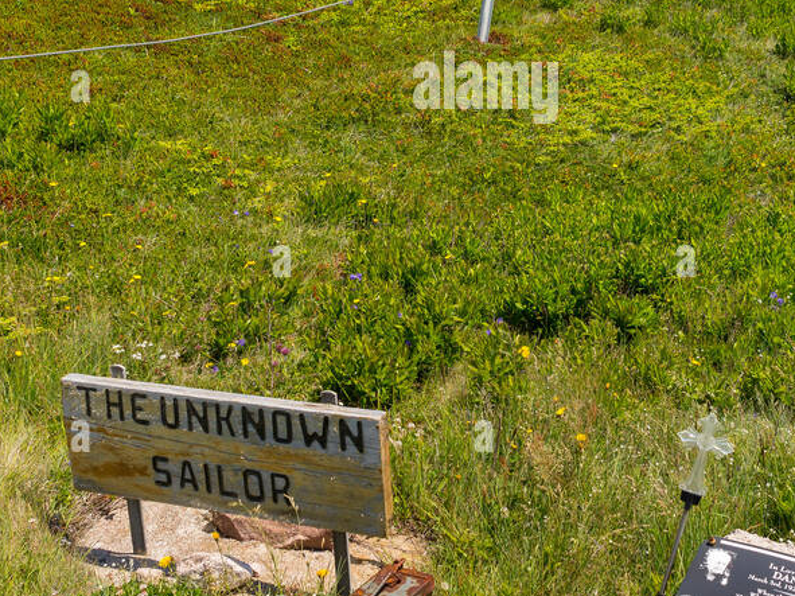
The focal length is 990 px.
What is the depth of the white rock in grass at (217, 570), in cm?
467.6
